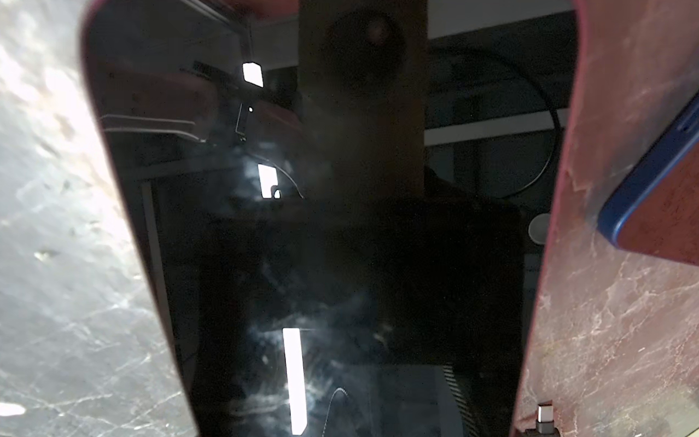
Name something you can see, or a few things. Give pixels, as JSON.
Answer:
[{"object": "pink-edged phone", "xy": [345, 233]}]

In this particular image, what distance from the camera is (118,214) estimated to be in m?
0.08

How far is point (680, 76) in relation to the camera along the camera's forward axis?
0.09 metres

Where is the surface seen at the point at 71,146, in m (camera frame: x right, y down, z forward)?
(-0.049, -0.012, 0.067)

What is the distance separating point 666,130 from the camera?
0.325ft

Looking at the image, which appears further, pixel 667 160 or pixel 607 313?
pixel 607 313

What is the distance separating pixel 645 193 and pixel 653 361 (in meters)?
0.15

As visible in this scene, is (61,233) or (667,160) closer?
(61,233)

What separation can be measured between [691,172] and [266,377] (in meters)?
0.12

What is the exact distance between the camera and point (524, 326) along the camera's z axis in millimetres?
72

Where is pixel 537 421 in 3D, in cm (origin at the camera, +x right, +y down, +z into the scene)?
(10.5, 10.6, 19.7)

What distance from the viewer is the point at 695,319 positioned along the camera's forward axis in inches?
7.01

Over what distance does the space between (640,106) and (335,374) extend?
3.79 inches

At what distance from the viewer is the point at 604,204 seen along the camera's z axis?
0.11 metres

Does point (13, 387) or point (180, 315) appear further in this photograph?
point (13, 387)

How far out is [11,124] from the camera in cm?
6.3

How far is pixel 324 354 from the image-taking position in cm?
7.5
